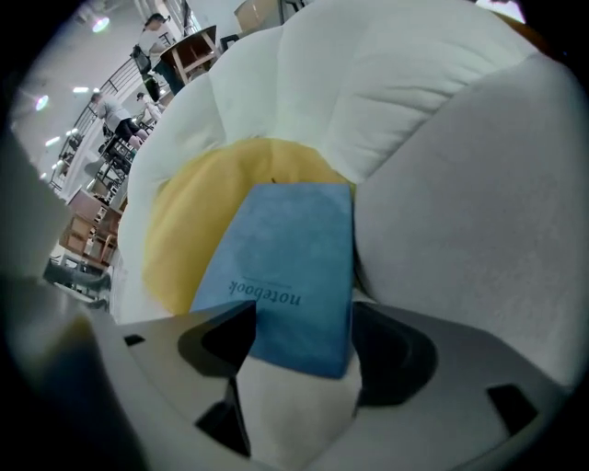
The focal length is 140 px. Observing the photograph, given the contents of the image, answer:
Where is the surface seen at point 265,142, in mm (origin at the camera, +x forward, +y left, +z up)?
(248, 67, 190)

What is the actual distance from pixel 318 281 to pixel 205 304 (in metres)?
0.101

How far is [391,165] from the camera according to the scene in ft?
0.321

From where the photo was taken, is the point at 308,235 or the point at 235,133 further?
the point at 235,133

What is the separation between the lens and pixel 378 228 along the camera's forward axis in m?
0.101

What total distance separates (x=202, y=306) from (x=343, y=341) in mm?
120

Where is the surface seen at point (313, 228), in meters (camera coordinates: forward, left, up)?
(0.131, -0.014, 0.006)

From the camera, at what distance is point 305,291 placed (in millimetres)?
101

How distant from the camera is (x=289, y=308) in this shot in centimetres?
9.6

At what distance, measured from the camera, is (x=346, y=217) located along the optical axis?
13.4cm

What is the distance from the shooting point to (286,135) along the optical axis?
23.4 cm

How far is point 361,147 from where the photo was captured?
137 millimetres

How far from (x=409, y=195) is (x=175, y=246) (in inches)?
10.62

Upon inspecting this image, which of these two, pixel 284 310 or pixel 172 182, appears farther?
pixel 172 182

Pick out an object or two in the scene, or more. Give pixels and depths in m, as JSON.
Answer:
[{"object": "book", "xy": [289, 268], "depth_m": 0.109}]

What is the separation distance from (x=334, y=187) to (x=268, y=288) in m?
0.133

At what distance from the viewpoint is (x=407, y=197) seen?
0.078 metres

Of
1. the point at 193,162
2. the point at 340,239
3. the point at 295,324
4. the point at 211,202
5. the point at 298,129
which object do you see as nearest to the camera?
the point at 295,324
